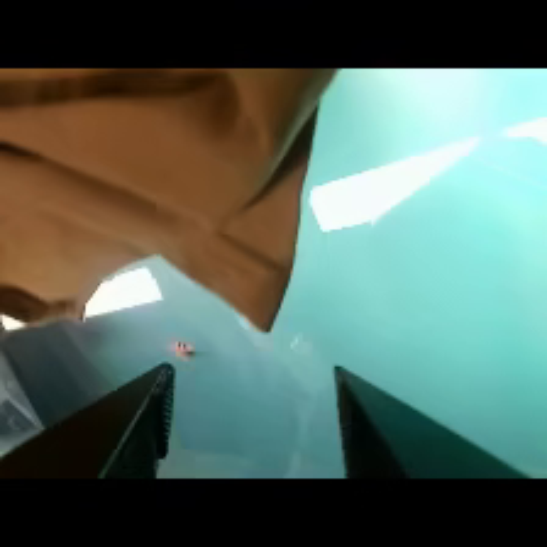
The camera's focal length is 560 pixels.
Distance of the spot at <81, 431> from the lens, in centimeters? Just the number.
11.6
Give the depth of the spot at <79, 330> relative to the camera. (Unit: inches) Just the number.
11.2
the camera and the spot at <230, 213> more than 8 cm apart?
Yep.
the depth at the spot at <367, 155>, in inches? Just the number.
5.6
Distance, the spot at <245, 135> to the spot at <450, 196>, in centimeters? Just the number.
6.1
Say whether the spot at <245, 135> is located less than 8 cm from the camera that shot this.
Nope.
